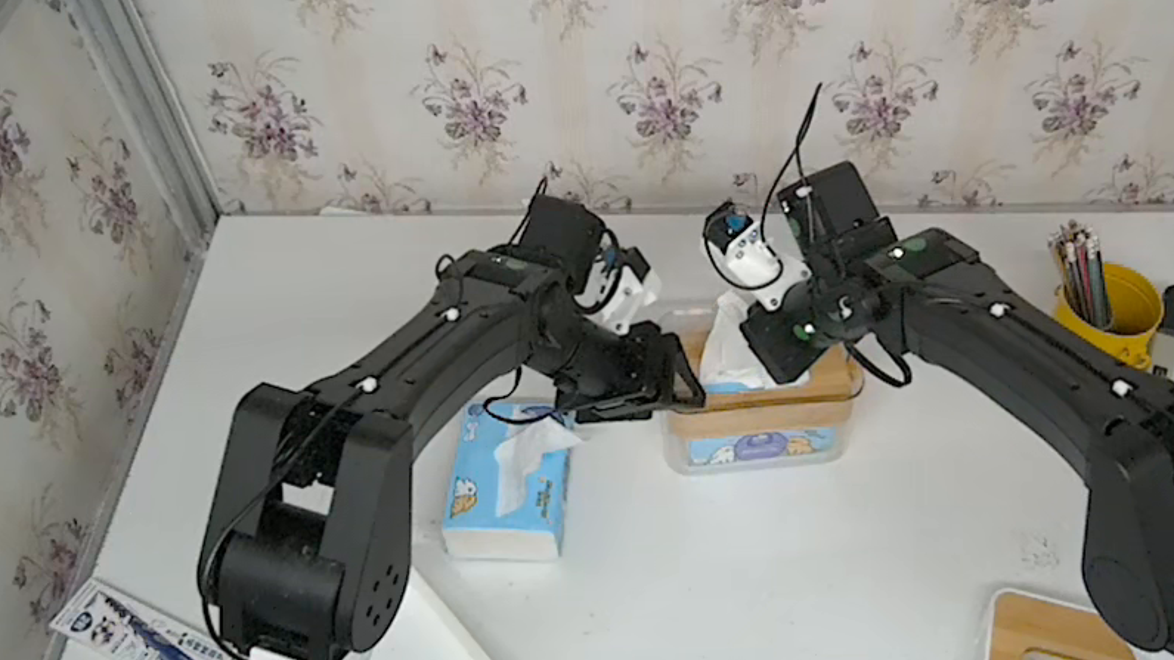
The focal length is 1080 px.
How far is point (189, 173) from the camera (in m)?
1.180
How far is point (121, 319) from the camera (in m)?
1.101
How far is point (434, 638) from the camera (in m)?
0.922
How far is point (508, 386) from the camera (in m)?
0.757
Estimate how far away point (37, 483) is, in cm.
96.0
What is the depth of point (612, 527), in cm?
97.2
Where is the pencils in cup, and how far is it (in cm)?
(1077, 256), 97.0 cm
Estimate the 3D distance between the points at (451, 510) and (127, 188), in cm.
51.7
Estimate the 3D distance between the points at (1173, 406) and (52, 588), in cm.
94.2
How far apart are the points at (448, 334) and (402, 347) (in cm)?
3.5
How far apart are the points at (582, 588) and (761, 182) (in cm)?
52.6
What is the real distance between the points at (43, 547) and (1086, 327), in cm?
95.9
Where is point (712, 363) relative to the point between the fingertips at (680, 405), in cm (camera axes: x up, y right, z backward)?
3.5, 3.0, -2.9
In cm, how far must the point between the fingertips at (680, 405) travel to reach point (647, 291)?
10.7
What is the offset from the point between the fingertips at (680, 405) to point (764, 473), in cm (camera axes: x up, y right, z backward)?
-6.7, 7.8, -4.5
